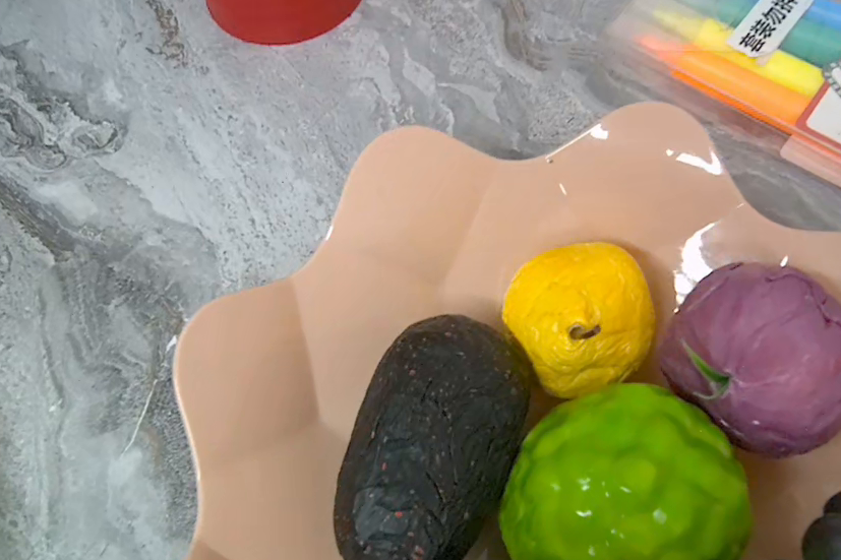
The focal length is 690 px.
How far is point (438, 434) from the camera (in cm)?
20.6
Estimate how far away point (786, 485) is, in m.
0.224
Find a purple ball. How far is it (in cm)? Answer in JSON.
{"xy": [760, 353], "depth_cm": 19.7}
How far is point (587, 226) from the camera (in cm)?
26.1
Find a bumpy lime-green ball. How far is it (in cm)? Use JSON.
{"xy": [623, 517], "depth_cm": 18.2}
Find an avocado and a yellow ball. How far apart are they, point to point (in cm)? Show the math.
Avocado: at (440, 420), depth ≈ 20.7 cm
Yellow ball: at (577, 314), depth ≈ 21.4 cm
Offset in the image plane ≈ 5.2 cm
Depth offset = 21.4 − 20.7 = 0.7 cm
Straight-line distance = √(offset in the image plane² + depth offset²) = √(5.2² + 0.7²) = 5.2 cm
